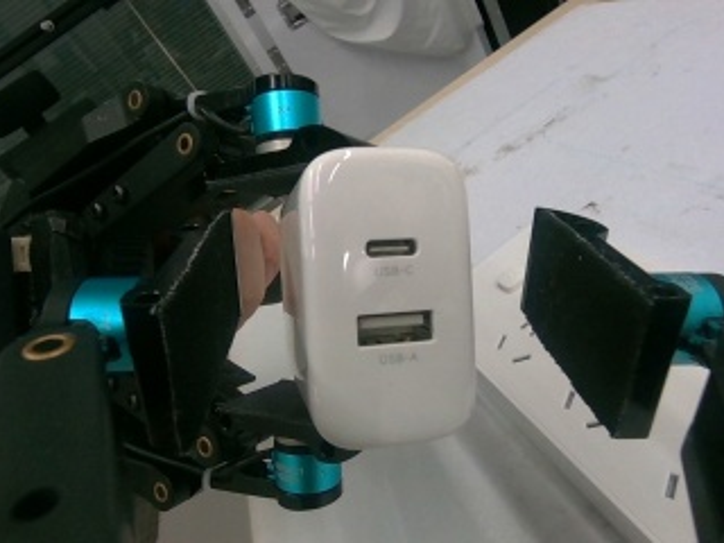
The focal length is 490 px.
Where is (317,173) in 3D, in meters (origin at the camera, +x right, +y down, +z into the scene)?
(-0.007, -0.016, 0.078)

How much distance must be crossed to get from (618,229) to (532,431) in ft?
0.471

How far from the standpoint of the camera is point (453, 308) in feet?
0.272

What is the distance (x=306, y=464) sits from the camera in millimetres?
117

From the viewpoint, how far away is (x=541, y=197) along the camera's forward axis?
0.333m

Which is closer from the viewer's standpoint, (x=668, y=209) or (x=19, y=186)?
(x=19, y=186)

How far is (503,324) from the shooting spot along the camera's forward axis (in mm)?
226

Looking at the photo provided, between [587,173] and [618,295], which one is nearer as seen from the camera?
[618,295]

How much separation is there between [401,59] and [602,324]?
6.116 feet

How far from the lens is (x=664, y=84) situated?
14.14 inches

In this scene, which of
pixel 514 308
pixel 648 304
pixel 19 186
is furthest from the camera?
pixel 514 308

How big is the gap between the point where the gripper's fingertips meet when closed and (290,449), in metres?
0.043

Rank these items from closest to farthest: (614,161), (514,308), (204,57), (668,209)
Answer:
(514,308)
(668,209)
(614,161)
(204,57)

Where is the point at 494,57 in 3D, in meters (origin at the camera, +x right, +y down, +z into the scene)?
(0.156, -0.253, 0.585)

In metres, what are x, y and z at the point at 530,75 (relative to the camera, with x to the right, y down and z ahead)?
(0.166, -0.193, 0.489)

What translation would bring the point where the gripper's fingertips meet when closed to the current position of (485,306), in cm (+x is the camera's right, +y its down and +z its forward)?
(5.5, 1.1, 12.8)

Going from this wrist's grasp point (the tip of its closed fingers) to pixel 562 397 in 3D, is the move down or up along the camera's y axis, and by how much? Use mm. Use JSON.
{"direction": "down", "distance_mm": 40}

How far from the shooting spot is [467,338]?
84mm

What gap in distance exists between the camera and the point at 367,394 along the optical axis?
80 millimetres

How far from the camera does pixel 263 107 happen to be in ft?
0.348

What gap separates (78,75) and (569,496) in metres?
1.868

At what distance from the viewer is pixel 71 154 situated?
13.1cm

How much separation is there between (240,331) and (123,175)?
0.293 m

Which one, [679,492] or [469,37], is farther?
[469,37]

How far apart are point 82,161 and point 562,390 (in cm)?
17.8

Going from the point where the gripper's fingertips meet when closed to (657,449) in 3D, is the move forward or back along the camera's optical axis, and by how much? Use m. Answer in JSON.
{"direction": "forward", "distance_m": 0.044}

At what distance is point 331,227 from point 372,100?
6.130 feet
